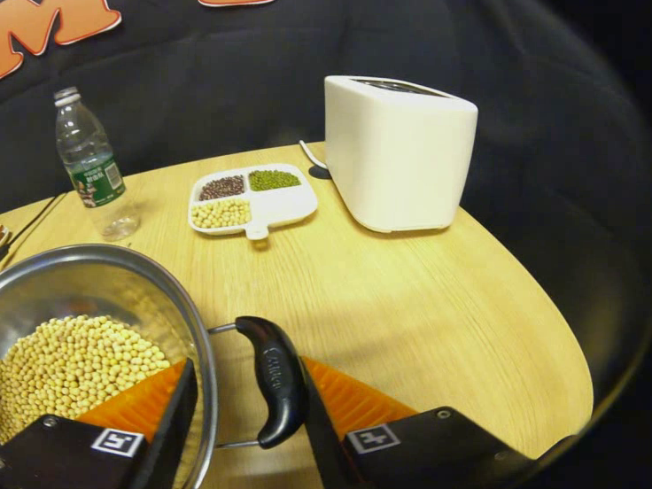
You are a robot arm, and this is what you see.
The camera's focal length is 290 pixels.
<question>Estimate the depth separation of the spot at column 411, row 338 relative to the spot at column 91, row 269. [centimeters]</question>
<answer>5.1cm</answer>
<question>Compared to the spot at column 193, row 384, how much farther from the lens is the spot at column 454, row 260 (centimeters)?</question>
<answer>17.8cm</answer>
<question>Find the distance between the spot at column 49, row 121 and the camera. [centimeters]</question>
<answer>32.0cm</answer>
<question>what is distance of the spot at column 231, row 383 to the camera
[centimeters]</question>
<answer>17.0cm</answer>
<question>Could you estimate how far the spot at column 72, row 415 is from the camera (centimeters)?</question>
<answer>10.1cm</answer>
